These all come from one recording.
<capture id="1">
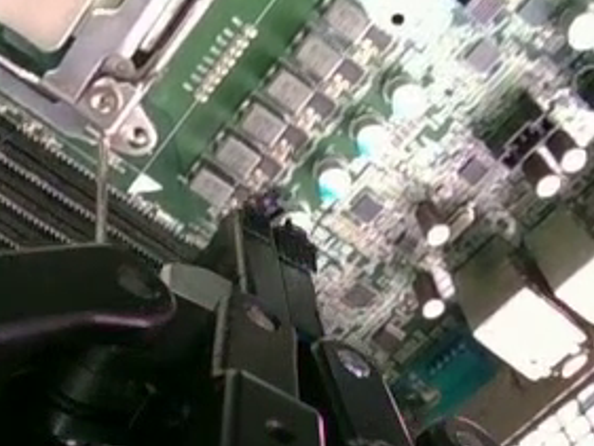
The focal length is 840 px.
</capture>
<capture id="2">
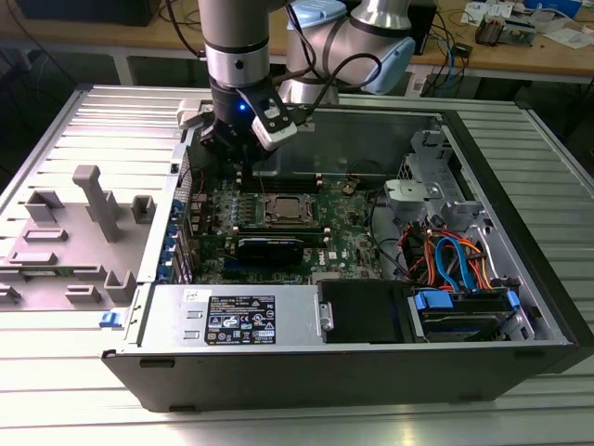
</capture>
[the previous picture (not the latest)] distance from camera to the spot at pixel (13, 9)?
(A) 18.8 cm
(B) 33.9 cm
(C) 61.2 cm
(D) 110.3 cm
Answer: A
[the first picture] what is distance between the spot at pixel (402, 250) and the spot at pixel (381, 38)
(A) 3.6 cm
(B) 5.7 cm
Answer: B
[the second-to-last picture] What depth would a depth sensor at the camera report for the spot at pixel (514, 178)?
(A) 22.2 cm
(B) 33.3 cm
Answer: A
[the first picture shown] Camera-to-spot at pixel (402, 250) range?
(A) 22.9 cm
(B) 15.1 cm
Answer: A
